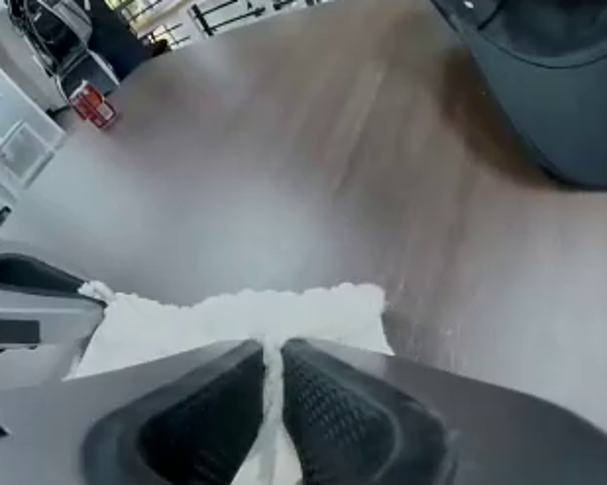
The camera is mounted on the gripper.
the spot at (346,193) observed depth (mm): 184
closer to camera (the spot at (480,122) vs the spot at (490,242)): spot at (490,242)
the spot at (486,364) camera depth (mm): 115
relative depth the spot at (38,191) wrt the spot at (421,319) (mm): 331
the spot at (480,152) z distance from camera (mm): 159
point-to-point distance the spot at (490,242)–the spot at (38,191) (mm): 721
